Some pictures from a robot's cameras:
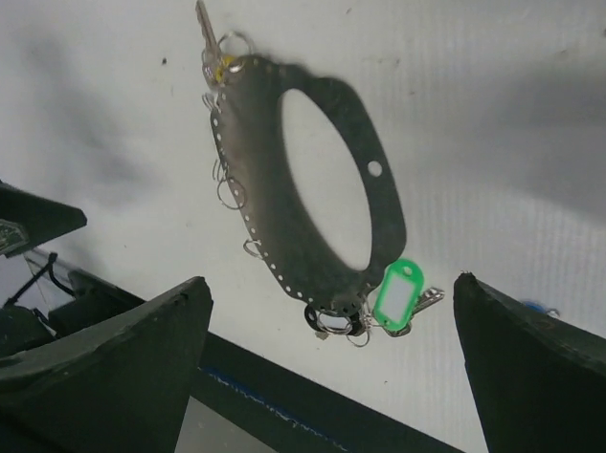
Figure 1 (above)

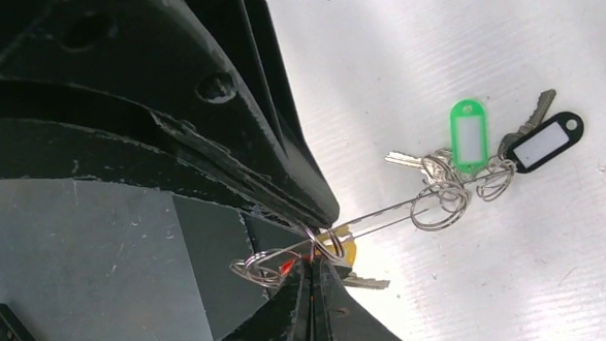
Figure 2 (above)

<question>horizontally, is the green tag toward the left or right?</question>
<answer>Right</answer>
